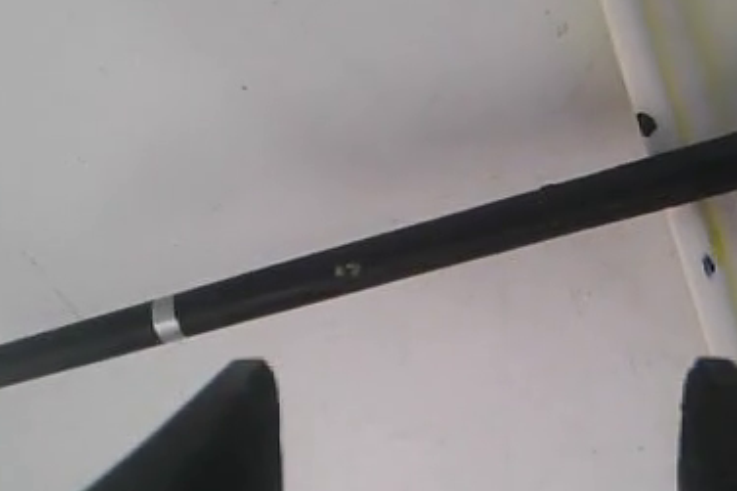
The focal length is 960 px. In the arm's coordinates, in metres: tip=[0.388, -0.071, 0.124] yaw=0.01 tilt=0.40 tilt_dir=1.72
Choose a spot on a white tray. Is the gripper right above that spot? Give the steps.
White tray: pixel (659, 139)
Going straight down, the gripper lands at: (501, 324)
Offset right in the picture ≈ 0.035 m
Offset up in the picture ≈ 0.043 m
Picture right, in the arm's axes = (cos(yaw), sin(yaw)) = (cos(0.01), sin(0.01)) = (1.000, 0.010)
Picture up, in the arm's axes = (-sin(yaw), cos(yaw)) = (-0.010, 1.000)
Move = offset right × picture right + offset up × picture up = 0.035 × (1.000, 0.010) + 0.043 × (-0.010, 1.000) = (0.035, 0.043) m
Target = tip + move = (0.388, -0.071) + (0.035, 0.043) = (0.423, -0.028) m
Distance to move = √(0.035² + 0.043²) = 0.055 m
Lined up (within 0.02 m)? 0.055 ≥ 0.02, so no
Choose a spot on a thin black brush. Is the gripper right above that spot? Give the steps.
Thin black brush: pixel (491, 223)
Going straight down, the gripper lands at: (501, 324)
Offset right in the picture ≈ -0.002 m
Offset up in the picture ≈ 0.024 m
Picture right, in the arm's axes = (cos(yaw), sin(yaw)) = (cos(0.01), sin(0.01)) = (1.000, 0.010)
Picture up, in the arm's axes = (-sin(yaw), cos(yaw)) = (-0.010, 1.000)
Move = offset right × picture right + offset up × picture up = -0.002 × (1.000, 0.010) + 0.024 × (-0.010, 1.000) = (-0.002, 0.024) m
Target = tip + move = (0.388, -0.071) + (-0.002, 0.024) = (0.386, -0.047) m
Distance to move = √((-0.002)² + 0.024²) = 0.024 m
Lined up (within 0.02 m)? 0.024 ≥ 0.02, so no
